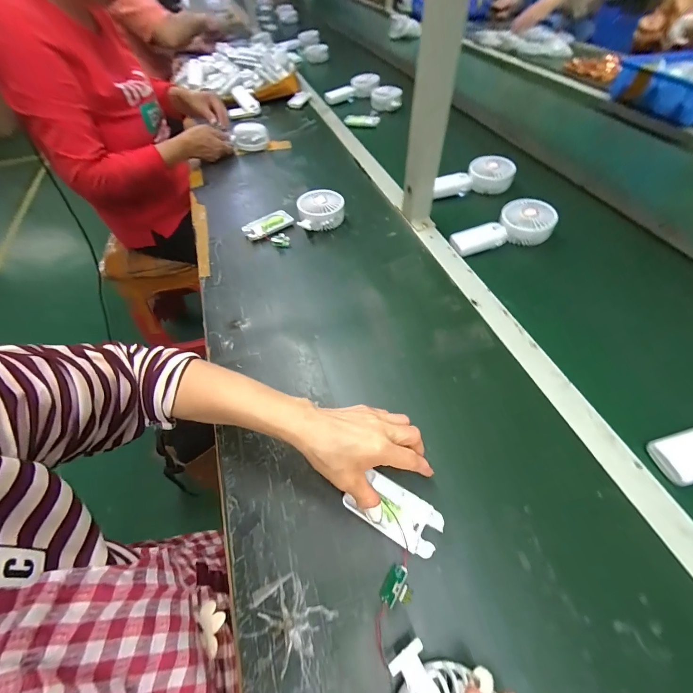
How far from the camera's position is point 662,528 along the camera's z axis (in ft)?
1.000

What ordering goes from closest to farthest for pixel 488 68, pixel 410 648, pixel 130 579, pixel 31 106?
pixel 130 579, pixel 410 648, pixel 31 106, pixel 488 68

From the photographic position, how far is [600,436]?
1.185ft

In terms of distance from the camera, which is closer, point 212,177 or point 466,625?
point 466,625

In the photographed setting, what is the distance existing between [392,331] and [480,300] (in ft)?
0.477

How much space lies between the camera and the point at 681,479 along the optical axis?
33.7 centimetres

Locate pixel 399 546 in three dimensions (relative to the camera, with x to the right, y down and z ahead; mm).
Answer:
(51, 191, 304)

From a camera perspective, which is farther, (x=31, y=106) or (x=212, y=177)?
(x=212, y=177)

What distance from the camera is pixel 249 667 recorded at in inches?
10.48

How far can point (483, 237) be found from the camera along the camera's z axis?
573mm

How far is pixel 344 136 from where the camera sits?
97.5cm

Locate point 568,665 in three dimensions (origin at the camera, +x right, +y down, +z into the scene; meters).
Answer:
(0.182, 0.261, 0.260)

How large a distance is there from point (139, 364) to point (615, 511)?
499 millimetres

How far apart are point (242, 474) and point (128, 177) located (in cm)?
67.0

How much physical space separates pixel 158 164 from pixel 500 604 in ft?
3.055

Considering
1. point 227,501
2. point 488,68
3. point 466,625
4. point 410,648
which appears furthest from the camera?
point 488,68

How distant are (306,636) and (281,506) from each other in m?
0.108

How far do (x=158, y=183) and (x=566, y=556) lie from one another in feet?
3.085

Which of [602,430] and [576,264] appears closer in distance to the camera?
[602,430]

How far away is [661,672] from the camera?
0.252m

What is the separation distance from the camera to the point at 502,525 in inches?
12.79

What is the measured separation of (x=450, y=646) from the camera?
10.82 inches

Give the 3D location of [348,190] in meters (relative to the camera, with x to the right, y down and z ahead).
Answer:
(0.004, -0.352, 0.718)
